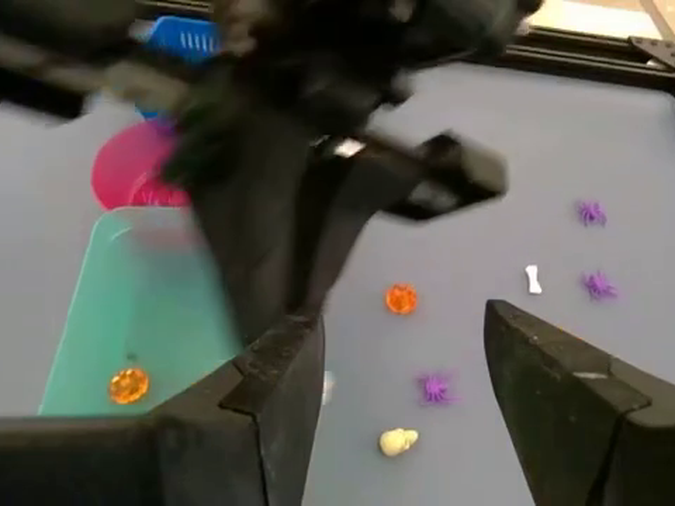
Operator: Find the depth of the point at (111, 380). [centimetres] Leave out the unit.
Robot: 29.9
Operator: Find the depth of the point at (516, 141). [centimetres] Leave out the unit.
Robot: 47.0
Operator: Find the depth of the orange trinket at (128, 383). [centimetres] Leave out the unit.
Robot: 29.6
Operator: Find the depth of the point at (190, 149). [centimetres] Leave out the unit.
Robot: 12.9
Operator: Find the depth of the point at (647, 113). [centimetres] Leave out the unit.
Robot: 51.6
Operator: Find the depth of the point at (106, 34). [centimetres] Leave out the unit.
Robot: 10.3
